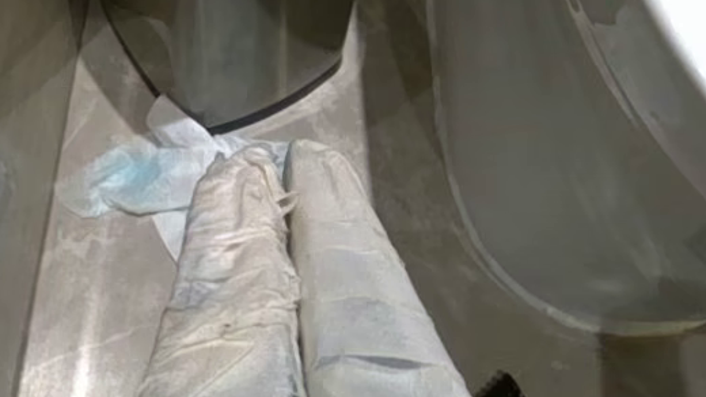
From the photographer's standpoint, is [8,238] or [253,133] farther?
[253,133]

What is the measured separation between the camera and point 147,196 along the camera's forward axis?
0.76m

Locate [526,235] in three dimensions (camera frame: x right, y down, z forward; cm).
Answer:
(13.4, 3.1, 73.5)

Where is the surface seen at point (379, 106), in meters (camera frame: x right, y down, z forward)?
(0.020, -0.084, 0.834)

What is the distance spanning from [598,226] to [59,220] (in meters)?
0.43

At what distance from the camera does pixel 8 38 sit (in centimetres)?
59.9

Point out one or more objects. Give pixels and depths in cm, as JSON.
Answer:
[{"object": "blue-stained tissue", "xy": [139, 180], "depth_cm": 76.3}]

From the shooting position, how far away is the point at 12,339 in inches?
25.99

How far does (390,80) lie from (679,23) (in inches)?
19.12

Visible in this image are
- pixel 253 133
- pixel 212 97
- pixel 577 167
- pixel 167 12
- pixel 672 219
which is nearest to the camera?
pixel 672 219

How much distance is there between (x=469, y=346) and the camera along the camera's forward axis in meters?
0.75

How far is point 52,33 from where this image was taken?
0.71 metres

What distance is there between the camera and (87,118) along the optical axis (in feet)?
2.57

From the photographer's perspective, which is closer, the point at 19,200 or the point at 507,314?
the point at 19,200

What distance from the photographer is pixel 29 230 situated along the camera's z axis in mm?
686

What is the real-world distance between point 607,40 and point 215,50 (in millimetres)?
342

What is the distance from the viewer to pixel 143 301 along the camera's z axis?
2.365 ft

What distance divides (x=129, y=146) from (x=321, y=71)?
0.18 m
